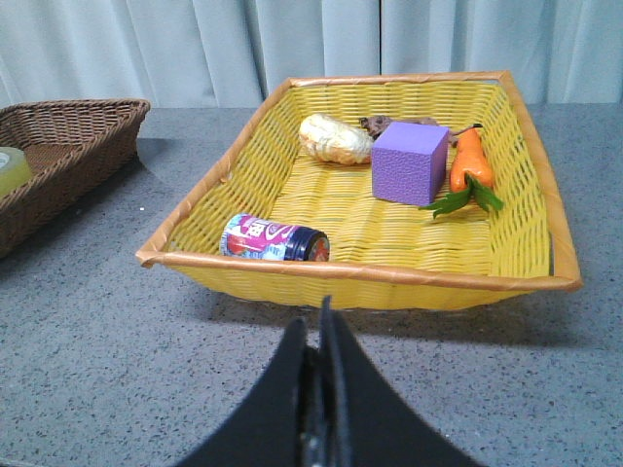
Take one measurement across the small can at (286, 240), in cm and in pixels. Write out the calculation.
Actual size ≈ 8.5 cm
Edge pixels: (223, 232), (329, 247)
Size in pixels = √((329 − 223)² + (247 − 232)²) = 107 px
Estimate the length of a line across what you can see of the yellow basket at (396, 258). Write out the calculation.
Actual size ≈ 29.9 cm
Edge pixels: (182, 200), (556, 187)
Size in pixels = √((556 − 182)² + (200 − 187)²) = 374 px
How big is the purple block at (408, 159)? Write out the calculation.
Actual size ≈ 8.1 cm
Edge pixels: (405, 202), (412, 124)
Size in pixels = √((412 − 405)² + (202 − 124)²) = 78 px
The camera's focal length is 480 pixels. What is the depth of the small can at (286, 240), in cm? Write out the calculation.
Depth = focal length × actual size ÷ size in pixels = 480 × 8.5 ÷ 107 = 38.1 cm
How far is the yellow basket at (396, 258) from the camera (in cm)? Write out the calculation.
Depth = focal length × actual size ÷ size in pixels = 480 × 29.9 ÷ 374 = 38.4 cm
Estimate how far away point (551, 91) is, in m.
0.693
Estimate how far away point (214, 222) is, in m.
0.423
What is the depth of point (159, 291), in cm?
41.3
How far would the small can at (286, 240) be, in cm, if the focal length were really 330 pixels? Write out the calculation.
Depth = focal length × actual size ÷ size in pixels = 330 × 8.5 ÷ 107 = 26.2 cm
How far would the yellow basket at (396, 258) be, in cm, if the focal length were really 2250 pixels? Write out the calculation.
Depth = focal length × actual size ÷ size in pixels = 2250 × 29.9 ÷ 374 = 179.9 cm
